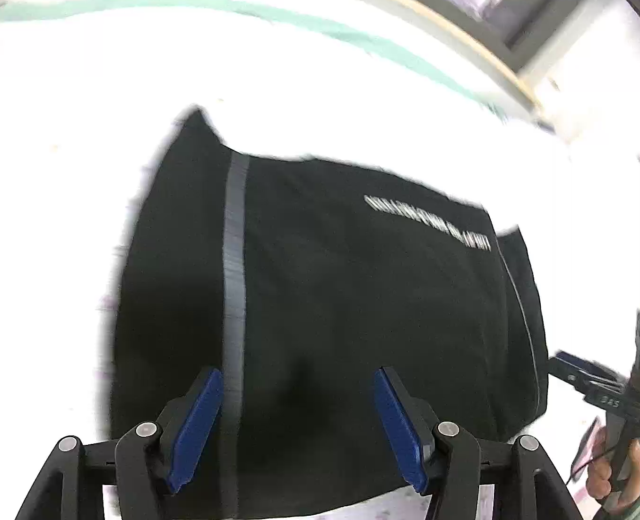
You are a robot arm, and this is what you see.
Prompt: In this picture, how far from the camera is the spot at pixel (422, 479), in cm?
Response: 6.1 centimetres.

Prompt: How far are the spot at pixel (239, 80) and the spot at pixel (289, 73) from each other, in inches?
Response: 3.7 inches.

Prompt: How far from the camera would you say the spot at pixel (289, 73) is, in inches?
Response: 15.6 inches.

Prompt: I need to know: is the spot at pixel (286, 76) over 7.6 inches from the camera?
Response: Yes.

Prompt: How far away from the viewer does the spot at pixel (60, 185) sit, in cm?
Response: 18.6 centimetres.

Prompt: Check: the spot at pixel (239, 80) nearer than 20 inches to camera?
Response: Yes.

